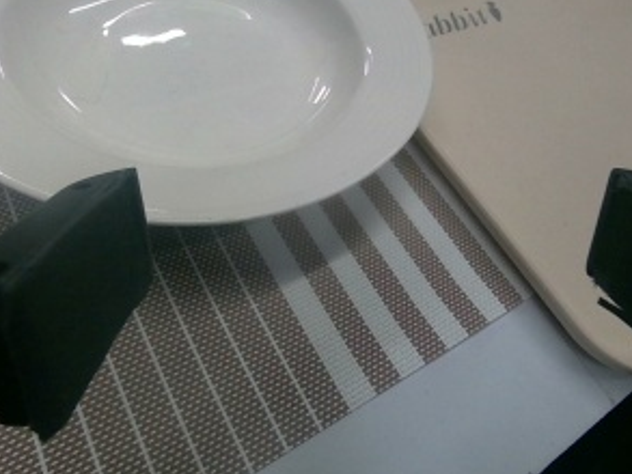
1. i need the depth for the plate at pixel [175, 78]
Round it. Reply in plain English.
Somewhere near 22cm.
2. What's the distance from my viewpoint to the spot at pixel [490, 121]? Round it. Reply in plain English.
Depth: 25cm.
3. Between the spot at pixel [348, 205] and the spot at pixel [268, 412], what's closest to the camera? Reply in plain English.
Closer: the spot at pixel [268, 412]
4. how far is the plate at pixel [175, 78] from the placemat at pixel [240, 328] in real life
Round it. Reply in plain English.
About 12cm.
5. Which sits closer to the camera, the spot at pixel [441, 242] or the placemat at pixel [240, 328], in this frame? Reply in plain English.
Pretty sure it's the placemat at pixel [240, 328].
6. What is the distance between the camera and the spot at pixel [93, 18]? Round it. Reply in plain English.
Close to 23cm.
7. What depth would a depth sensor at the camera report for the spot at pixel [482, 365]? Round it. Reply in plain English.
18cm or so.
